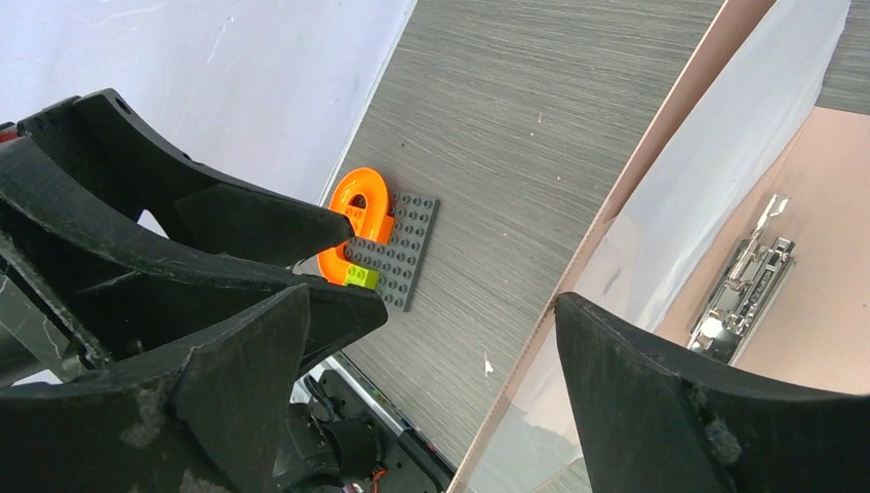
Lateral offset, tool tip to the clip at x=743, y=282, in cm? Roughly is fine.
right: 22 cm
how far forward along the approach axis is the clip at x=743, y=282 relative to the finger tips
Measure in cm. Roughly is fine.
10 cm
